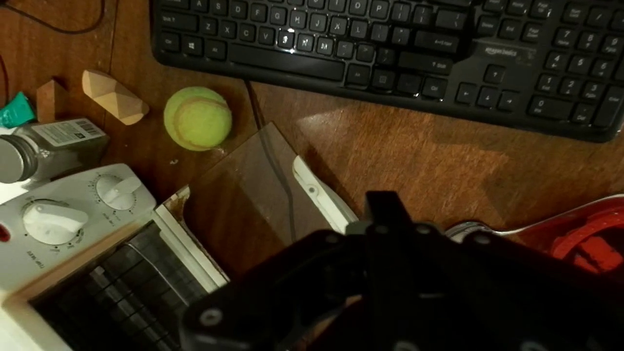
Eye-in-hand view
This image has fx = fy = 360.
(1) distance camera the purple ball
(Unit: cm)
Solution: No purple ball in this image.
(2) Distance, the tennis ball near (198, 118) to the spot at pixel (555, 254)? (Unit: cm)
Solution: 36cm.
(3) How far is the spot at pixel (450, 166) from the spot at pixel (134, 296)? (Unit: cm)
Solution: 37cm.
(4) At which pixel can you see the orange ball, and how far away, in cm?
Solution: Orange ball not visible.
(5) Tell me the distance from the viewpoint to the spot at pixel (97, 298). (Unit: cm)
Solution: 38cm.
